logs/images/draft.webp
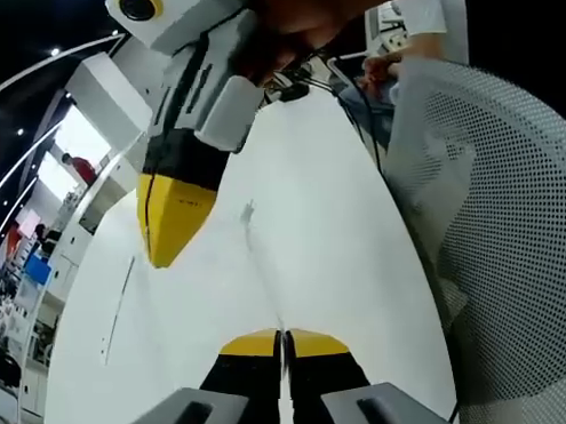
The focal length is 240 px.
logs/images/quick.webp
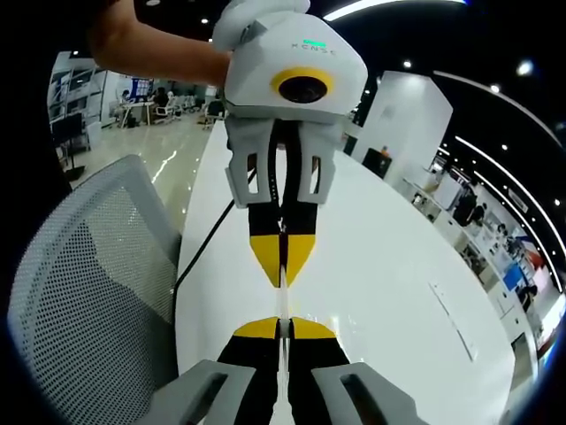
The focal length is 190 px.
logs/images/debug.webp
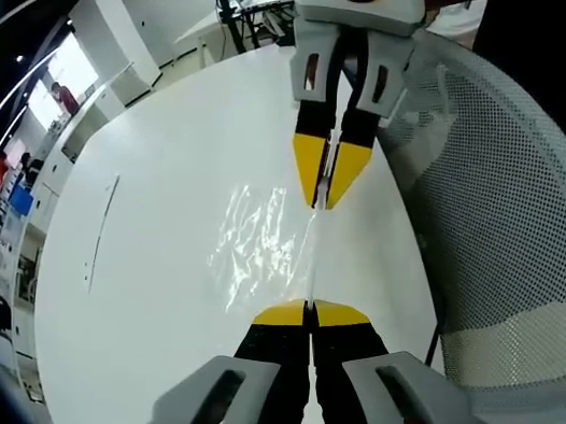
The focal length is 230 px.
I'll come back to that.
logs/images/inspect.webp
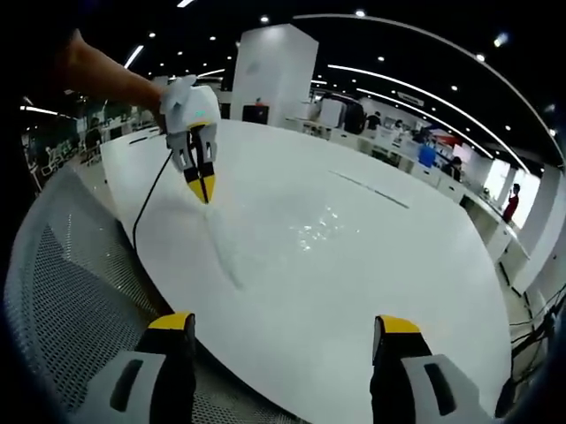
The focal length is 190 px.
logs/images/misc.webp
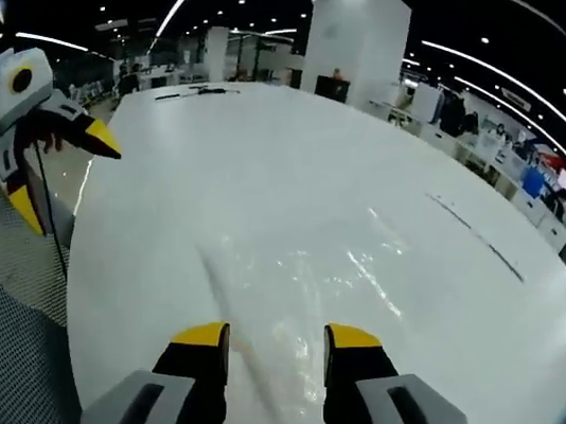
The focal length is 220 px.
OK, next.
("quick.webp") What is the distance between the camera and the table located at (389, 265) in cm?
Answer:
40.2
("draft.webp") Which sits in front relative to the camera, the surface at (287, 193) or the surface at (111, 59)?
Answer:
surface at (287, 193)
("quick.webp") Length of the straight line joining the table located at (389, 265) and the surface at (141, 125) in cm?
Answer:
590.5
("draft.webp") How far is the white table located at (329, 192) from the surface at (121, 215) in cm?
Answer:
87.6
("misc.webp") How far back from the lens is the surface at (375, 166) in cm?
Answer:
45.7
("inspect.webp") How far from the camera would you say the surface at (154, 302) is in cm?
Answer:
17.6
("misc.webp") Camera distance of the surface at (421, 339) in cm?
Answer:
15.5
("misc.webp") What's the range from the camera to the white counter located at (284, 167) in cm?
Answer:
37.8
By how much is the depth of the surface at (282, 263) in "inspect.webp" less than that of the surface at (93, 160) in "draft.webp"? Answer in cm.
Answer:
383.2
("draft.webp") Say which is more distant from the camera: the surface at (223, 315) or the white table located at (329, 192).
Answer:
white table located at (329, 192)
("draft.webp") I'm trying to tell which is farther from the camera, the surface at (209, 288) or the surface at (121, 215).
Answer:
surface at (121, 215)
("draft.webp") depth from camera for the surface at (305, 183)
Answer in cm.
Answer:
38.8
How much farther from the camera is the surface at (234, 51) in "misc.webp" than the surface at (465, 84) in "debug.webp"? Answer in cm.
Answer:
431.5
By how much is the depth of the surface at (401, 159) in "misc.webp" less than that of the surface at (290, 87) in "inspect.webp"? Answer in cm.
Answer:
182.3
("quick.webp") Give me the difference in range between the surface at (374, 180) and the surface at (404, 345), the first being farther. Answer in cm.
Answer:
86.4
